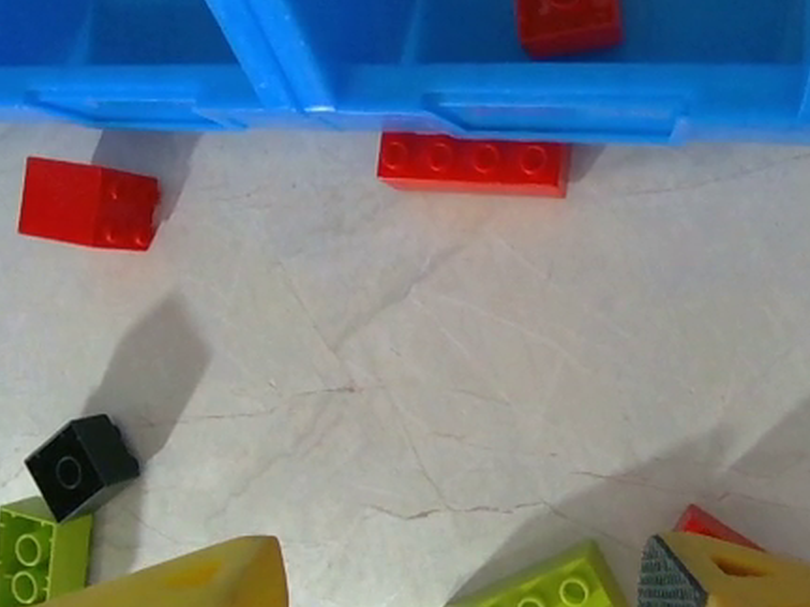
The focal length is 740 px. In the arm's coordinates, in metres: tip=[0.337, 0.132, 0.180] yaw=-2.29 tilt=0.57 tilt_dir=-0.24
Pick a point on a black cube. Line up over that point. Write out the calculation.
Black cube: at (81, 465)
Going straight down, the gripper lands at: (599, 419)
Gap right in the image ≈ -0.204 m
Gap up in the image ≈ -0.022 m
Image right, in the arm's axes = (cos(yaw), sin(yaw)) = (cos(-2.29), sin(-2.29)) = (-0.659, -0.752)
Image up, in the arm's axes = (-sin(yaw), cos(yaw)) = (0.752, -0.659)
Move = gap right × image right + gap up × image up = -0.204 × (-0.659, -0.752) + (-0.022) × (0.752, -0.659) = (0.118, 0.168) m
Goal = tip + move = (0.337, 0.132) + (0.118, 0.168) = (0.455, 0.300) m
Distance to move = √(0.118² + 0.168²) = 0.205 m
Lined up already (within 0.02 m)? 0.205 ≥ 0.02, so no
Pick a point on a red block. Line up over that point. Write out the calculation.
Red block: at (89, 203)
Going straight down, the gripper lands at: (599, 419)
Gap right in the image ≈ -0.189 m
Gap up in the image ≈ 0.082 m
Image right, in the arm's axes = (cos(yaw), sin(yaw)) = (cos(-2.29), sin(-2.29)) = (-0.659, -0.752)
Image up, in the arm's axes = (-sin(yaw), cos(yaw)) = (0.752, -0.659)
Move = gap right × image right + gap up × image up = -0.189 × (-0.659, -0.752) + 0.082 × (0.752, -0.659) = (0.186, 0.088) m
Goal = tip + move = (0.337, 0.132) + (0.186, 0.088) = (0.523, 0.220) m
Distance to move = √(0.186² + 0.088²) = 0.206 m
Lined up already (within 0.02 m)? 0.206 ≥ 0.02, so no
